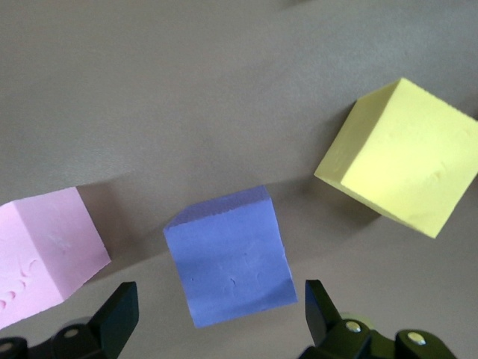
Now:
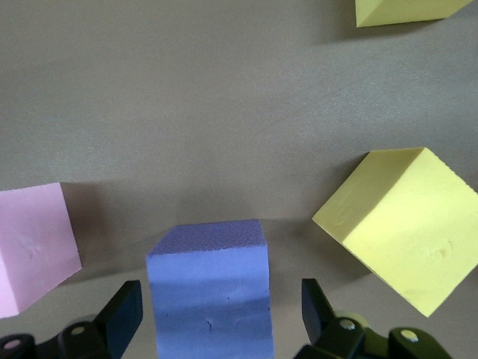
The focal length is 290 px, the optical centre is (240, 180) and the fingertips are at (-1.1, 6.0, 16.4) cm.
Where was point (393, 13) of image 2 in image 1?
out of view
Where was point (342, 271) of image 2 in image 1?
[352, 220]
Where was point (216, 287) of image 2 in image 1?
[232, 246]
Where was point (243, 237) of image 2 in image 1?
[250, 198]
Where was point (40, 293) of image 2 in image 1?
[79, 283]
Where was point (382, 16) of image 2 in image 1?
out of view
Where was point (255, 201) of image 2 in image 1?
[257, 168]
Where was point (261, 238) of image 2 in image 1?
[265, 195]
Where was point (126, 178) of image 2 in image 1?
[134, 170]
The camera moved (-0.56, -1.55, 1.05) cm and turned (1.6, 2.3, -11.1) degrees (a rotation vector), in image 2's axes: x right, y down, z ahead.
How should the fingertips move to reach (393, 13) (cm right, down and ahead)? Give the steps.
Match in image 1: out of view, so can't triangulate
Estimated depth ~ 17.4 cm
Right of the camera = (x - centre x) * depth / focal length = (393 - 240) * 17.4 / 290 = 9.2 cm
Down from the camera = (y - centre y) * depth / focal length = (13 - 180) * 17.4 / 290 = -10.0 cm
Offset = (right, down, depth) - fingertips = (9.2, -10.0, 17.4) - (-1.1, 6.0, 16.4) = (10.3, -16.0, 1.0) cm
Would closing now pinch that exact spot? no
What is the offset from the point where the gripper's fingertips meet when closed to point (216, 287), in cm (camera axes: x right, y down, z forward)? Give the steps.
Match in image 1: (232, 246)
Lens distortion: small
Corrected for the turn = (232, 246) rotated by (-1.6, -2.3, 11.1) degrees = (207, 251)
Disparity in y = 251 - 287 = -36 px
Pixels from centre = 251 - 180 = 71 px
Depth = (focal length * move down - pixels from centre * move ahead) / disparity = (290 * (-1.55) - 71 * 1.05) / (-36) = (-449.5 - 74.55) / (-36) = -524.05 / (-36) = 14.6 cm
Right of the camera = (x - centre x) * depth / focal length = (216 - 240) * 14.6 / 290 = -1.2 cm
Down from the camera = (y - centre y) * depth / focal length = (287 - 180) * 14.6 / 290 = 5.4 cm
Offset = (right, down, depth) - fingertips = (-1.2, 5.4, 14.6) - (-1.1, 6.0, 16.4) = (-0.1, -0.6, -1.8) cm
Would closing now pinch that exact spot? yes
